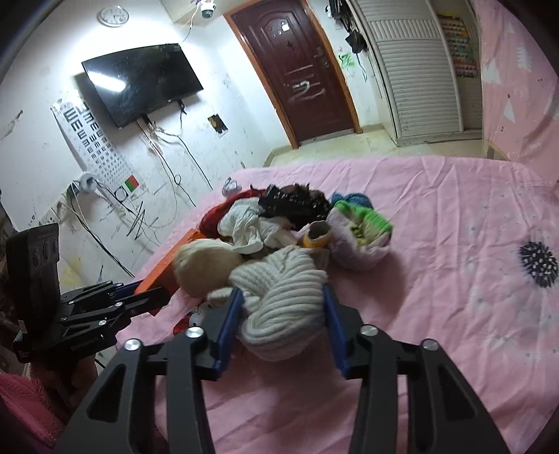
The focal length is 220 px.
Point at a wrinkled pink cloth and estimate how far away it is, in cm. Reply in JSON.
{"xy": [451, 281], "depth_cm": 11.9}
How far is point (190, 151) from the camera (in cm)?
136.1
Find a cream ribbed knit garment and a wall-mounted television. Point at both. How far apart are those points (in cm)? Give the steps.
Cream ribbed knit garment: at (280, 286), depth ≈ 11.6 cm
Wall-mounted television: at (135, 82), depth ≈ 80.4 cm
Gap in the image plane ≈ 131.0 cm
Depth gap = 80.4 - 11.6 = 68.8 cm
Total distance = √(gap in the image plane² + depth gap²) = √(131.0² + 68.8²) = 148.0 cm
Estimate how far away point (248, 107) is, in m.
2.241
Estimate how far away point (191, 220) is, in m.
0.369
